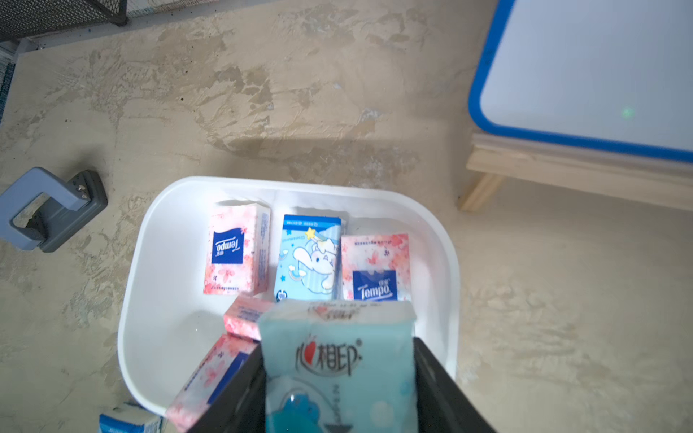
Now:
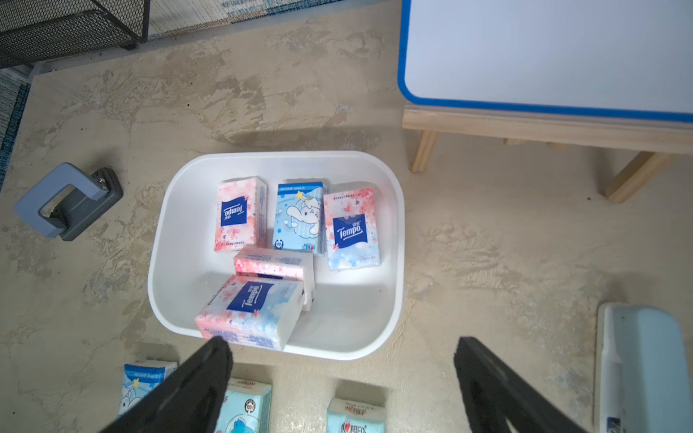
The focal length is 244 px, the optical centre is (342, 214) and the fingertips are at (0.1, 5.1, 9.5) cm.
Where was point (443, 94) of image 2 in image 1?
[541, 123]
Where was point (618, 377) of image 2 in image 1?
out of view
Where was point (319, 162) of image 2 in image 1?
[338, 197]
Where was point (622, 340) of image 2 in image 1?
out of view
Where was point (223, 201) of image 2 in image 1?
[216, 232]
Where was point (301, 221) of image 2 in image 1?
[311, 269]
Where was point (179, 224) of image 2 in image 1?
[161, 256]
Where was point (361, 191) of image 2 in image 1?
[393, 238]
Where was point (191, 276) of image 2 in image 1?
[175, 319]
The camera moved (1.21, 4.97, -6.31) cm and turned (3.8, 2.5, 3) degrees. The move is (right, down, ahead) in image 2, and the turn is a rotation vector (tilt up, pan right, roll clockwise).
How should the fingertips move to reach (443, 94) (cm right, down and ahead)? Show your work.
Match in image 1: (541, 123)
Lens distortion: small
Corrected for the turn = (541, 123) rotated by (-3.8, -2.5, -3) degrees = (515, 134)
Parallax in x = 515 − 443 = 72 px
Pixels from centre = 515 − 342 = 173 px
Depth = (focal length × move right − pixels from centre × move ahead) ÷ parallax = (244 × 1.21 − 173 × (-6.31)) ÷ 72 = (295.24 − (-1091.63)) ÷ 72 = 1386.87 ÷ 72 = 19.3 cm
Right of the camera ≈ 8.0 cm
Down from the camera ≈ -8.8 cm
Offset = (right, down, depth) − fingertips = (8.0, -8.8, 19.3) − (0.1, 5.1, 9.5) = (7.9, -13.9, 9.8) cm
Would closing now pinch that exact spot? no
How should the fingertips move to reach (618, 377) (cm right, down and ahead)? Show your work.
Match in image 1: out of view, so can't triangulate
Estimated depth ≈ 19.4 cm
Right of the camera ≈ 22.1 cm
Down from the camera ≈ 12.2 cm
Offset = (right, down, depth) − fingertips = (22.1, 12.2, 19.4) − (0.1, 5.1, 9.5) = (22.0, 7.1, 9.9) cm
Would closing now pinch that exact spot? no
